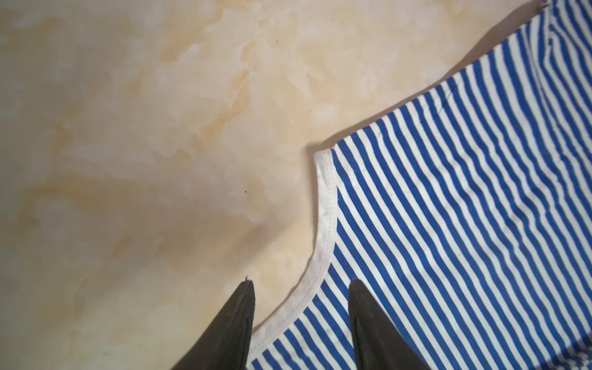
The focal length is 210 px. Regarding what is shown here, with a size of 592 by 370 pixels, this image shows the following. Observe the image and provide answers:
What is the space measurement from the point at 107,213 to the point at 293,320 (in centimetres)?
14.3

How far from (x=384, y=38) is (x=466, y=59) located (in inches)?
2.44

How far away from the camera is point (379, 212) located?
147 mm

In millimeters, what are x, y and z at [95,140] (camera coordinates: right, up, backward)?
(-132, 24, -135)

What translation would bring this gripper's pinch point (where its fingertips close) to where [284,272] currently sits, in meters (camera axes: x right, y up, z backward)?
(-0.008, -0.010, -0.051)

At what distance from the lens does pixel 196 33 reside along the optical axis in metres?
0.136

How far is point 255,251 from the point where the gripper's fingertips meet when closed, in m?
0.057

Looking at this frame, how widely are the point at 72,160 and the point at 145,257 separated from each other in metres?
0.075

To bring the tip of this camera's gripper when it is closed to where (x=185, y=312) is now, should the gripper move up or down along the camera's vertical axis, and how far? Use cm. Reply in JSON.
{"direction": "down", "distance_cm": 3.5}

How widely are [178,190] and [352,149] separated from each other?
0.397 feet

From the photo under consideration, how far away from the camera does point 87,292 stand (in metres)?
0.138

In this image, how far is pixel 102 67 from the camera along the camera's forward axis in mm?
133

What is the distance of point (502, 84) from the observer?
0.482 feet

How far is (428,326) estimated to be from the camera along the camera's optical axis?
0.153 metres

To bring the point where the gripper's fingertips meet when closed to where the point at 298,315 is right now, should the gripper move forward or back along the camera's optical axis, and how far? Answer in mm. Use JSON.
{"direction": "forward", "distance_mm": 53}

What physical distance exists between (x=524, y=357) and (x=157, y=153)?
11.93 inches

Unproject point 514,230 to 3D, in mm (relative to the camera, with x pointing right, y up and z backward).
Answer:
(161, -35, -153)

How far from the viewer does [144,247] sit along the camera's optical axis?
0.139 meters

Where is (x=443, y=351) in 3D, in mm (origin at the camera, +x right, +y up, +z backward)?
(109, -120, -154)

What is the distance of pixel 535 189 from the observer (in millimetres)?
153

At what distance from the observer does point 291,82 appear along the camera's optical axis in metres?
0.140

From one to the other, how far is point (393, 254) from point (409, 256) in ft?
0.038
